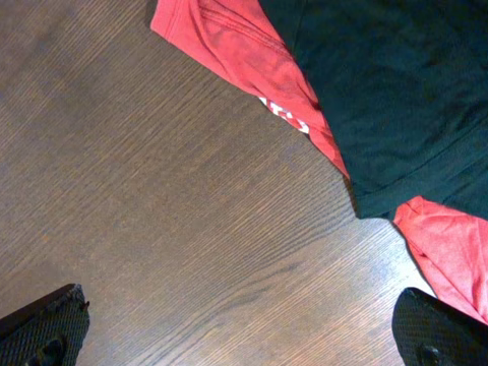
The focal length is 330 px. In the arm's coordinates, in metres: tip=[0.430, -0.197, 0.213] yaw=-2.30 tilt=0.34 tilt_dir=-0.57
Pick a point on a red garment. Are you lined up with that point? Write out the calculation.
Red garment: at (221, 31)
Spot straight below the gripper: (254, 195)
Offset right in the picture ~ -0.030 m
Offset up in the picture ~ 0.146 m
Picture right, in the arm's axes = (cos(yaw), sin(yaw)) = (cos(-2.30), sin(-2.30)) = (-0.666, -0.746)
Picture up, in the arm's axes = (-sin(yaw), cos(yaw)) = (0.746, -0.666)
Move = offset right * picture right + offset up * picture up = -0.030 * (-0.666, -0.746) + 0.146 * (0.746, -0.666) = (0.129, -0.075) m
Target = tip + move = (0.430, -0.197) + (0.129, -0.075) = (0.559, -0.272) m
Distance to move = sqrt(0.129**2 + (-0.075)**2) = 0.149 m
Lined up (within 0.02 m)? 0.149 >= 0.02, so no
